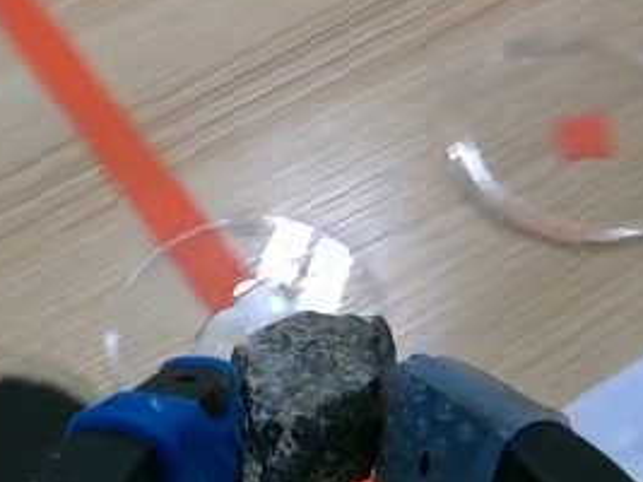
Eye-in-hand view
In the real scene, the dark grey mineral seen at 311,408 and point 550,249 are separated by 206mm, point to point.
The camera sees point 543,59 at a depth of 386mm.
Comparing the dark grey mineral seen at 311,408 with point 111,172, the object at greater depth is point 111,172.
Point 237,379 sits 144mm from the camera.
Of point 550,249 and point 328,30, nearest the camera position is point 550,249.
In the real scene, point 111,172 and point 237,379 are separated by 219mm, point to point.
From the lens, point 145,150 is about 355mm away.
Measured from the camera, point 121,78 is 376mm away.
